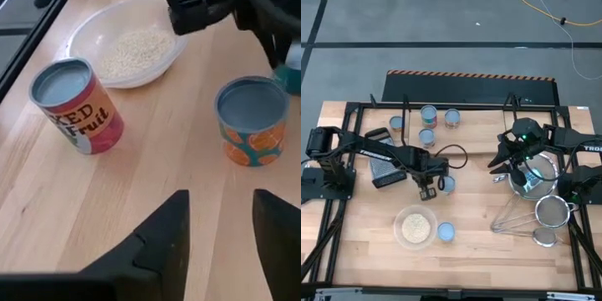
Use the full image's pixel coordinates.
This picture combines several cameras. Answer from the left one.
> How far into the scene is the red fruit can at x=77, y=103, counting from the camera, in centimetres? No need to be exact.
30 centimetres
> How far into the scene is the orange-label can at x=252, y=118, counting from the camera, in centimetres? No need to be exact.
28 centimetres
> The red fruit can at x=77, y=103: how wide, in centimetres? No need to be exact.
6 centimetres
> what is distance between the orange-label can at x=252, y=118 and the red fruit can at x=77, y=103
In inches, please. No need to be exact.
6 inches
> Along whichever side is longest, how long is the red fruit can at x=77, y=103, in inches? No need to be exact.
4 inches
